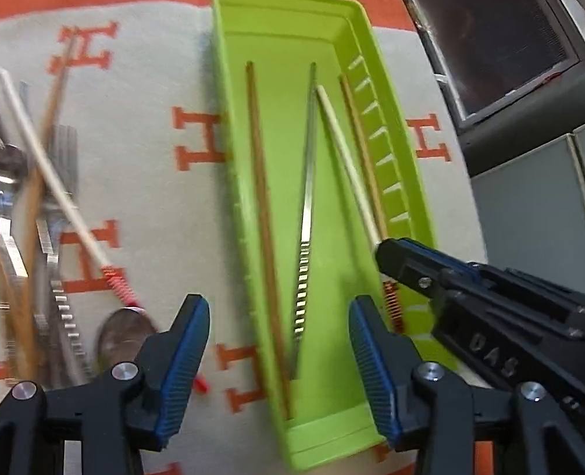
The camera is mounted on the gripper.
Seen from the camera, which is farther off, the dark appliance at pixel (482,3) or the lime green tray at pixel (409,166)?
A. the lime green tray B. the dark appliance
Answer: B.
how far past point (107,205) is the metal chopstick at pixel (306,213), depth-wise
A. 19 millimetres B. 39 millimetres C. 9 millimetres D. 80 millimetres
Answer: B.
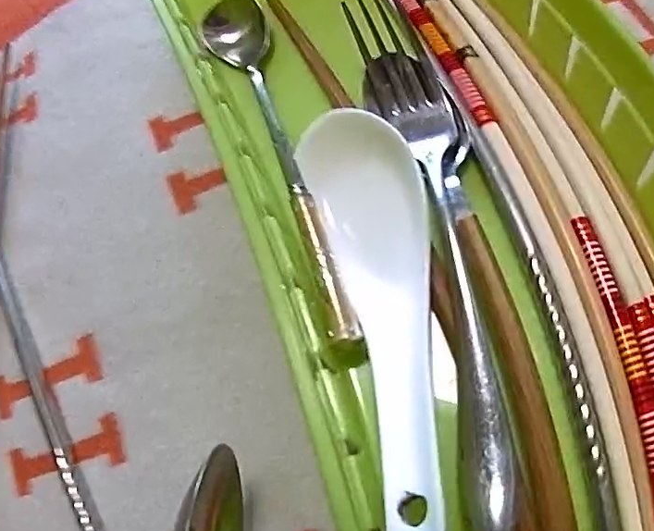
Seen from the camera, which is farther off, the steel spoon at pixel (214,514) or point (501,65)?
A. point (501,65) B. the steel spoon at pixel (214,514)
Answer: A.
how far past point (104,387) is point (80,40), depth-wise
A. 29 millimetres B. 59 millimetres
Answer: B.
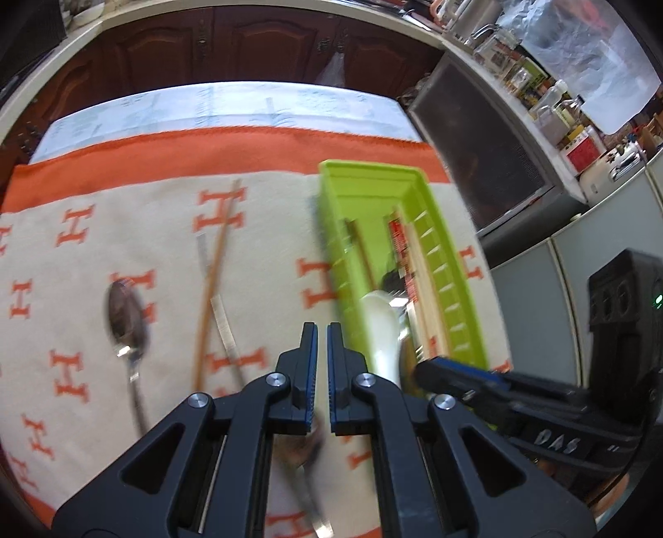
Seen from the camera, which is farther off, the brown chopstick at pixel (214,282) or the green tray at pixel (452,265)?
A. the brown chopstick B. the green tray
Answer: B.
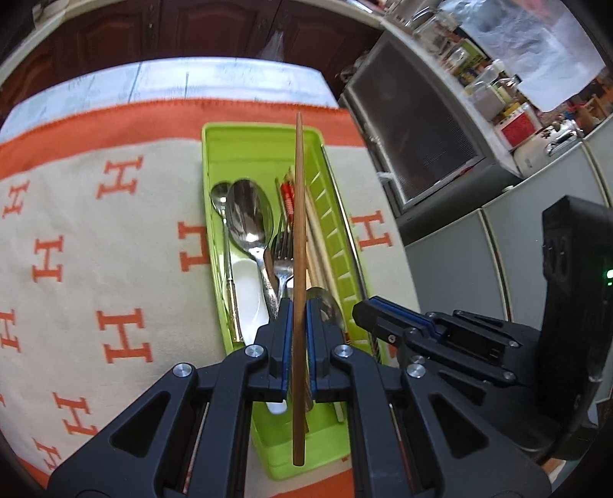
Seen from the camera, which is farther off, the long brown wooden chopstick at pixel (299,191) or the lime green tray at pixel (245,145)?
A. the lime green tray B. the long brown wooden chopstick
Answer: A.
